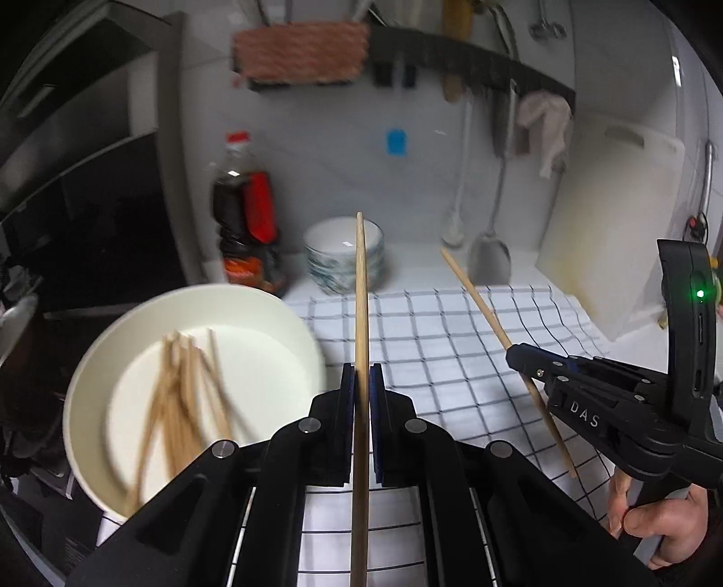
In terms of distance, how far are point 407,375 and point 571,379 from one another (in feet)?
0.716

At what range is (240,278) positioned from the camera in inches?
14.76

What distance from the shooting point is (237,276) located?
373 mm

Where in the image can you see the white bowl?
(91, 375)

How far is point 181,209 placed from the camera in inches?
14.35

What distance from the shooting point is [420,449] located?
0.070 metres

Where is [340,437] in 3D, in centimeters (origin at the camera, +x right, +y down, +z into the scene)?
(-0.7, 4.1, 7.6)

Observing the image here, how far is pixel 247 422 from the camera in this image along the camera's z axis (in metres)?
0.236

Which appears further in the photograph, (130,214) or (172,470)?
(130,214)

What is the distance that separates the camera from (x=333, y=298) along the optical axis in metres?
0.408

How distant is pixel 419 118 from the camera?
373mm

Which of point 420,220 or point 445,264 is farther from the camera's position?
point 445,264

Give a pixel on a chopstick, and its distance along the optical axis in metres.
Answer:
(360,289), 0.160 metres

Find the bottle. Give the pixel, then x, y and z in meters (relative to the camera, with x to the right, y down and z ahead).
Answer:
(244, 225), at (-0.164, -0.106, 0.351)

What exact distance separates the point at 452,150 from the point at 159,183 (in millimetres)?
471

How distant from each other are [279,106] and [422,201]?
0.964 feet

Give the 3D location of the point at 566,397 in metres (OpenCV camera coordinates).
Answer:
(0.101, 0.047, 0.103)

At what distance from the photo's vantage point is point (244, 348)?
1.021 ft

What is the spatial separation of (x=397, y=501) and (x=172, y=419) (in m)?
0.227

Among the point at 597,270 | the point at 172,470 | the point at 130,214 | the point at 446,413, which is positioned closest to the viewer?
the point at 172,470
